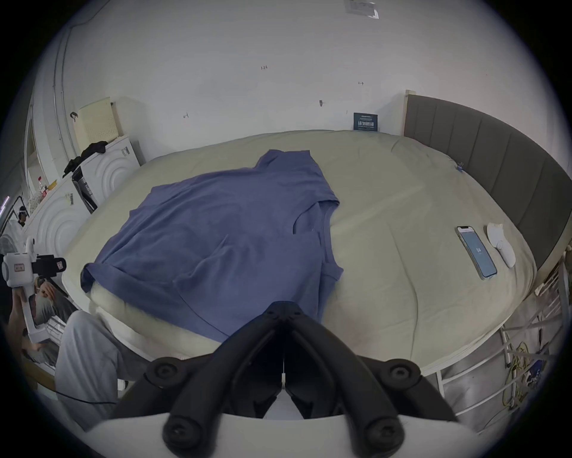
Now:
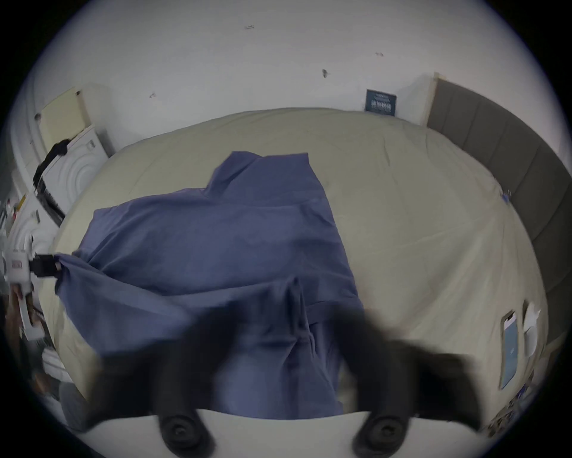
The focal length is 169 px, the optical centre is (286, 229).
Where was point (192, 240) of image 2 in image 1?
[252, 182]
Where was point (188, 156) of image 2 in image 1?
[231, 157]
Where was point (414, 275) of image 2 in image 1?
[368, 191]
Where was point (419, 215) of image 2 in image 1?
[374, 173]
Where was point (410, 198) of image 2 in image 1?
[369, 167]
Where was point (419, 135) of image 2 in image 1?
[391, 140]
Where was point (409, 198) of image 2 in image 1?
[368, 167]
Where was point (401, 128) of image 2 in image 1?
[377, 137]
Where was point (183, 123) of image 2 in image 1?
[212, 141]
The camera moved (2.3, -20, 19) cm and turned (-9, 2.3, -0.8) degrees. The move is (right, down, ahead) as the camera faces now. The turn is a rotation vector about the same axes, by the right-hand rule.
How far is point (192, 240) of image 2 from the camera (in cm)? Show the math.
Match in image 1: (252, 182)
Lens distortion: too large to triangulate
Depth ≈ 19.9 cm
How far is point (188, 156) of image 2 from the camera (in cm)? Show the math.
Match in image 1: (231, 157)
Lens distortion: too large to triangulate
Depth ≈ 39.8 cm
